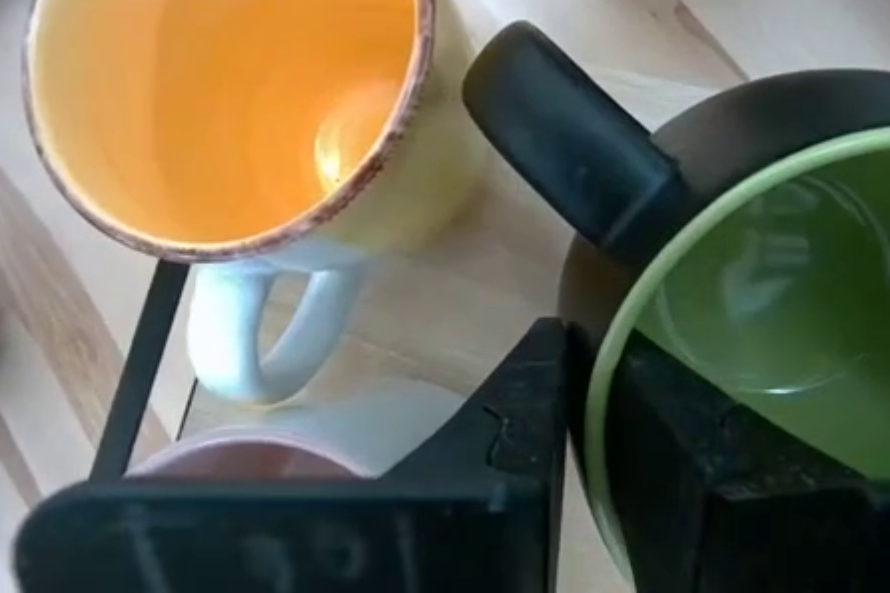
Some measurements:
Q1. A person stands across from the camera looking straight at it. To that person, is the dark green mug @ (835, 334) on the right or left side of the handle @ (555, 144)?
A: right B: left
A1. B

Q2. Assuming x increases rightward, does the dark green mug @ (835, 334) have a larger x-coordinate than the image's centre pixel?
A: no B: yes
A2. B

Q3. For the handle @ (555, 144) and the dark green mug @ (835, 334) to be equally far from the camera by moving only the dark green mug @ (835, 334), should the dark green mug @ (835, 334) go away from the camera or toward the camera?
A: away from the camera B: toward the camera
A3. B

